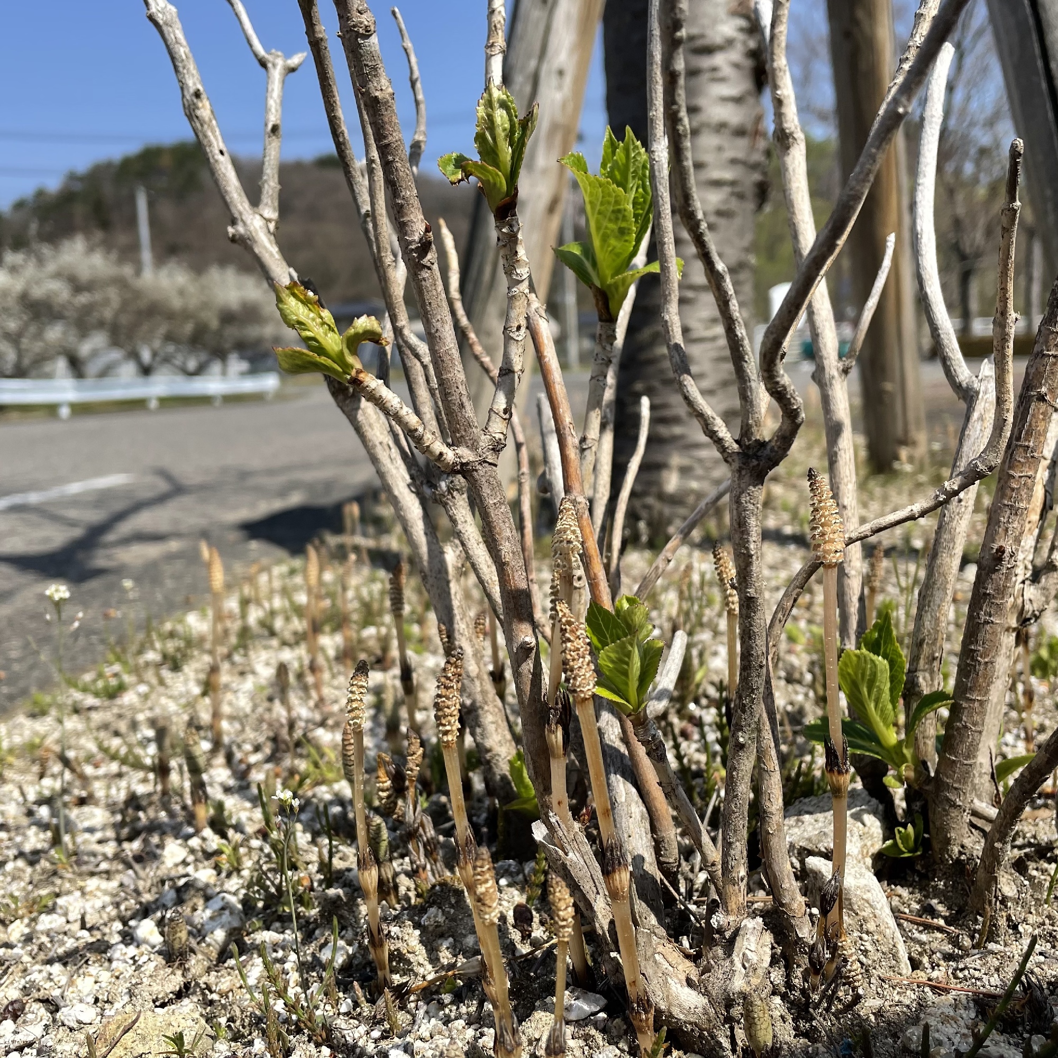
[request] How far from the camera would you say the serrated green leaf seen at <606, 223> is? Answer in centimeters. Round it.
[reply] 45
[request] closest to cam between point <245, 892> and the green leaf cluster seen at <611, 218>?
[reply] green leaf cluster seen at <611, 218>
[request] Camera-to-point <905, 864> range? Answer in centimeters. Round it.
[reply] 55
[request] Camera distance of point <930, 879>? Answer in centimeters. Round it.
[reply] 54
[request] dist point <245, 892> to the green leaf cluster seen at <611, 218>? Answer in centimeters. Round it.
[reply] 35
